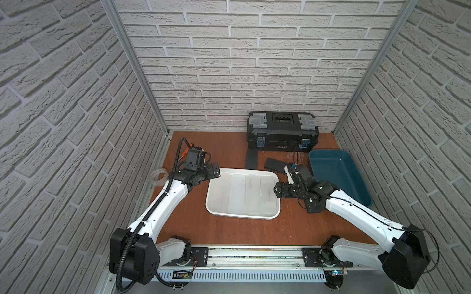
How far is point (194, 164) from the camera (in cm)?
62.5
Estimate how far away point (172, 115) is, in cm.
117.5
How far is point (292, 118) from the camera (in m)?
1.058
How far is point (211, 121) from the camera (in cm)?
121.1
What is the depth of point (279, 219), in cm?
86.5
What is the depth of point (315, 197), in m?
0.564
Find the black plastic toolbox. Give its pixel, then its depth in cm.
(267, 130), 99.8 cm
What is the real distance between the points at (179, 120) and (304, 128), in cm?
81.6
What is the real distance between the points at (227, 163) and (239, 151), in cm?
11.6
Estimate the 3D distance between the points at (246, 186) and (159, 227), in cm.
52.5
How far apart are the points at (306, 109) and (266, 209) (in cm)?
68.4
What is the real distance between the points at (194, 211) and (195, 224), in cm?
6.6
